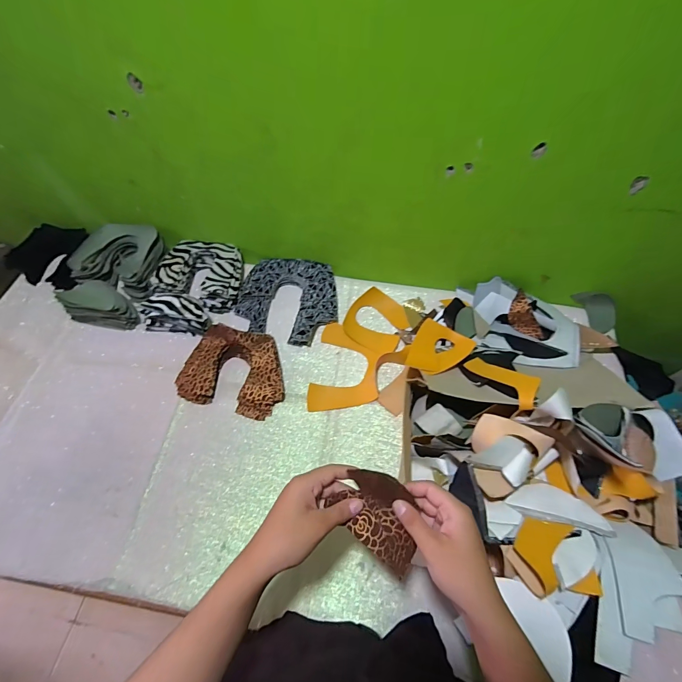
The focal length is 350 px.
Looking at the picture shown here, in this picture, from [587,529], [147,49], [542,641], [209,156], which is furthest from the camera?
[209,156]

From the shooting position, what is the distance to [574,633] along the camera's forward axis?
0.362m

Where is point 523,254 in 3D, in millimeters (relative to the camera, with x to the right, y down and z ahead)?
(328, -155, 633)

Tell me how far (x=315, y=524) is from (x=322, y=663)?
0.103 m

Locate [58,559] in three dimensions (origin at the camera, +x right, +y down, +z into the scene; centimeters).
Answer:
(-39.4, 30.5, 49.0)

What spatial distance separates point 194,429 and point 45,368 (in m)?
0.312

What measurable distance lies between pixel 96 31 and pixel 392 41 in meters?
0.381

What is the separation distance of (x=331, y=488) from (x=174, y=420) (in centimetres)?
34.9

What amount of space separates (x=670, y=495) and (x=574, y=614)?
0.634 ft

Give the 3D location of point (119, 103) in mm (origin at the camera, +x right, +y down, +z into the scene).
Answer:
(-331, -355, 525)

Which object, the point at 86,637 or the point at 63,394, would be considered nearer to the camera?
the point at 63,394

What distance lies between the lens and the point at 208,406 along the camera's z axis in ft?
1.985

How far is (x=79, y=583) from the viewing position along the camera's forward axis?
0.471 m

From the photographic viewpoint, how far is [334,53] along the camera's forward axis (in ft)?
1.605

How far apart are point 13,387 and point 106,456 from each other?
0.745 ft

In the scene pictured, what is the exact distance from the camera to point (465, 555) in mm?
314

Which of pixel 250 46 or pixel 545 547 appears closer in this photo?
pixel 545 547

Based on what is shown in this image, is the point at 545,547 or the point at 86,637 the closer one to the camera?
the point at 545,547

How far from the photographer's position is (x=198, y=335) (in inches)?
26.69

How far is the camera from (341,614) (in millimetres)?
460

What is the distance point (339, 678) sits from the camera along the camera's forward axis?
258 mm

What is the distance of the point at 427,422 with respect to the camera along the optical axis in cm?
51.6

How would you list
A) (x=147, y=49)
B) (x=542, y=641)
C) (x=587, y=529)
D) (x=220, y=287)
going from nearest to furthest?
(x=542, y=641) → (x=587, y=529) → (x=147, y=49) → (x=220, y=287)
